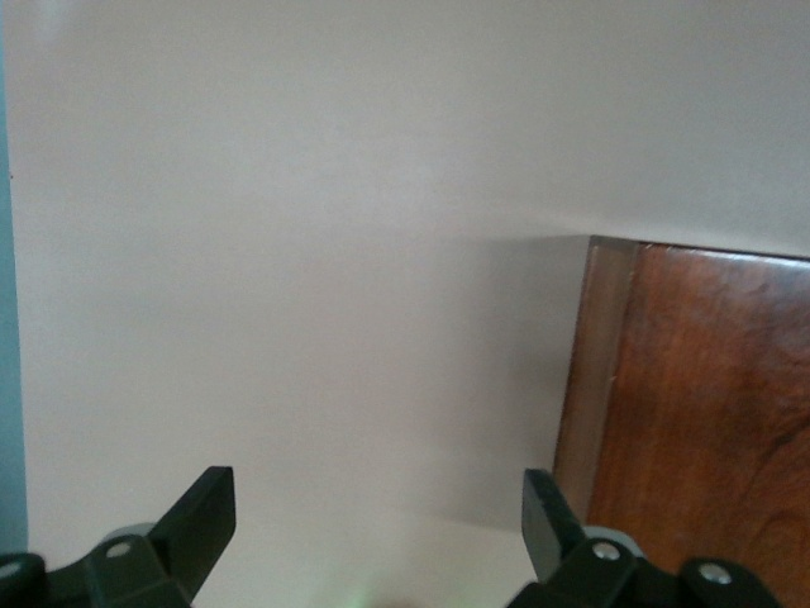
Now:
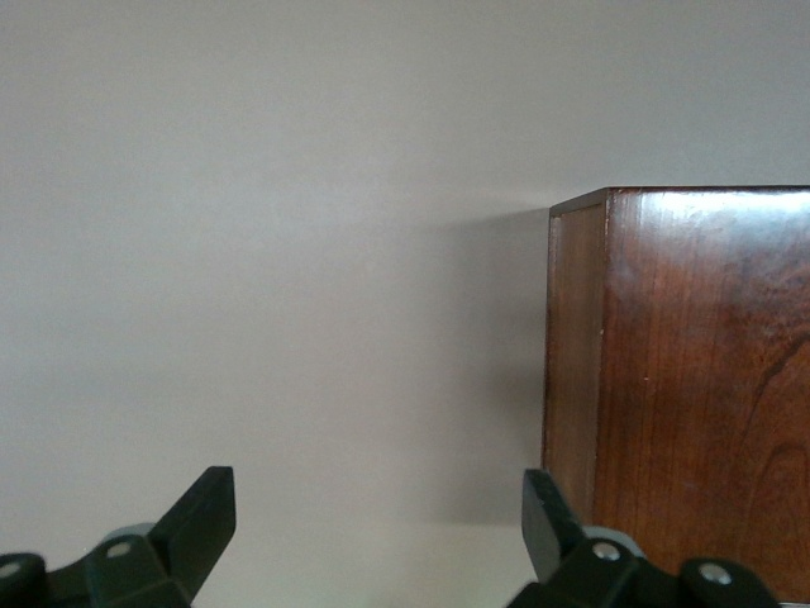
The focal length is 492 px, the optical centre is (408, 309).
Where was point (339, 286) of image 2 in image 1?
[377, 287]
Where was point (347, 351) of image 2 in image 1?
[378, 348]
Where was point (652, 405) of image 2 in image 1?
[653, 455]
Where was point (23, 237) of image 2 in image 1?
[101, 209]
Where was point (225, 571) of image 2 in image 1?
[249, 529]
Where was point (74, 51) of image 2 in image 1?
[158, 41]
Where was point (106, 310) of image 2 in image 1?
[166, 283]
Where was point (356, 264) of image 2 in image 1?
[395, 267]
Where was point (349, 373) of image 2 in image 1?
[378, 368]
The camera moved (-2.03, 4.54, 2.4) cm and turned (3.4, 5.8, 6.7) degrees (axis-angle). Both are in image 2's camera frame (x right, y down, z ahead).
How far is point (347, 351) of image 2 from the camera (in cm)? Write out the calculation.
In image 1: (378, 348)
Lens distortion: small
Without the rotation = (378, 348) rotated by (-3.4, -5.8, -6.7) degrees = (334, 384)
Shift in y = 384 − 351 = 33 px
Pixels from centre = 384 − 309 = 75 px
Depth = (focal length × move down − pixels from centre × move ahead) ÷ shift = (492 × 4.54 − 75 × 2.4) ÷ 33 = (2233.68 − 180) ÷ 33 = 2053.68 ÷ 33 = 62.2 cm
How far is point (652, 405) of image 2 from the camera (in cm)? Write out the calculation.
In image 1: (653, 455)
Lens distortion: small
Without the rotation = (653, 455) rotated by (-3.4, -5.8, -6.7) degrees = (614, 454)
Shift in y = 454 − 405 = 49 px
Pixels from centre = 454 − 309 = 145 px
Depth = (focal length × move down − pixels from centre × move ahead) ÷ shift = (492 × 4.54 − 145 × 2.4) ÷ 49 = (2233.68 − 348) ÷ 49 = 1885.68 ÷ 49 = 38.5 cm
